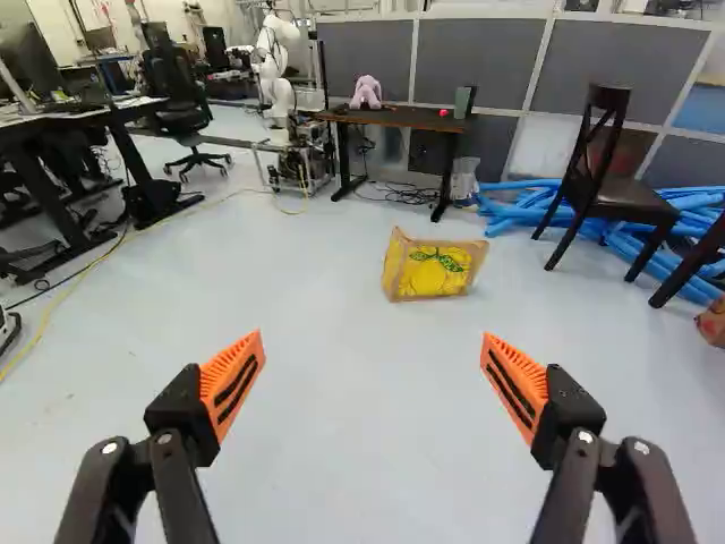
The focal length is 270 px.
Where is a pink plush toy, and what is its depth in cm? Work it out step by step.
Position in the image: (367, 92)
Edge pixels: (365, 75), (365, 107)
Apparent size = 107 − 75 = 32 px
Actual size ≈ 22.0 cm
Depth = focal length × actual size ÷ apparent size = 270 × 22.0 ÷ 32 = 185.6 cm
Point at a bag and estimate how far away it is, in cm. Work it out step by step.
Position in the image: (433, 268)
Edge pixels: (384, 262), (475, 276)
Apparent size = √((475 − 384)² + (276 − 262)²) = 92 px
Actual size ≈ 46.4 cm
Depth = focal length × actual size ÷ apparent size = 270 × 46.4 ÷ 92 = 136.2 cm
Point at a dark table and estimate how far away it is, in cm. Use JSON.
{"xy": [397, 117], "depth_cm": 178.7}
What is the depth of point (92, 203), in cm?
234.9
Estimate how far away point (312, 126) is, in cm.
207.9
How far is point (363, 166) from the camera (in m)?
2.587
